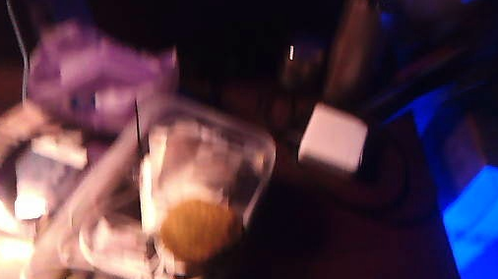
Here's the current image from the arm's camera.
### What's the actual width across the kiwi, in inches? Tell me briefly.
Best guess: 2.3 inches.

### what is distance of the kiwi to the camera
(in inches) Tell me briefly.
Around 14.4 inches.

